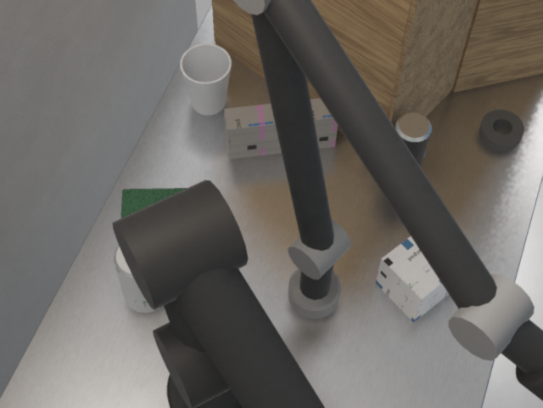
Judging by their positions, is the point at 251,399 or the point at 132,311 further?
the point at 132,311

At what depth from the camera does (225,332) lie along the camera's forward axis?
1040mm

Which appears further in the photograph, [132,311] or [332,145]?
[332,145]

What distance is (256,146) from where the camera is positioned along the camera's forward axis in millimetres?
1494

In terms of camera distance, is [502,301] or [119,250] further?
[119,250]

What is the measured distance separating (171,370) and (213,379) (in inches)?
2.55

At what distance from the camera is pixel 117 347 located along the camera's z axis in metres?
1.35

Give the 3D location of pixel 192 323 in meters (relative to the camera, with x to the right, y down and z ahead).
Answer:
(-0.089, 0.133, 1.053)

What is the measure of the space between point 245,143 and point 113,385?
425 mm

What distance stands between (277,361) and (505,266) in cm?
50.8

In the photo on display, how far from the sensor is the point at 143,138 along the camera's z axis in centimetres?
153.3

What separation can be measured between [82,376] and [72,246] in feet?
1.37

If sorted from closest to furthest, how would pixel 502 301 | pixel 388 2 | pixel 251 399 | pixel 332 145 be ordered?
pixel 502 301, pixel 251 399, pixel 388 2, pixel 332 145

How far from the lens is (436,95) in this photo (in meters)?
1.54

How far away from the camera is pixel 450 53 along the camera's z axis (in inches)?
57.38

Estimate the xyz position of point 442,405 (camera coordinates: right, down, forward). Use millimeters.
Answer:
(238, 279, 1311)

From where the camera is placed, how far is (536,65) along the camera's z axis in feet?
5.20

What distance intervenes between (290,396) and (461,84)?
0.72 meters

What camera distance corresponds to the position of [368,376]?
4.366 ft

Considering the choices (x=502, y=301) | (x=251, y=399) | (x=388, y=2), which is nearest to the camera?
(x=502, y=301)

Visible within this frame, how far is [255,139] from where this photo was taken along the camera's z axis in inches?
58.16

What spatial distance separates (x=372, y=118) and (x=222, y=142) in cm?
65.2

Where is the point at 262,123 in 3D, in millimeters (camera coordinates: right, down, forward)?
(-14, -123, 1449)
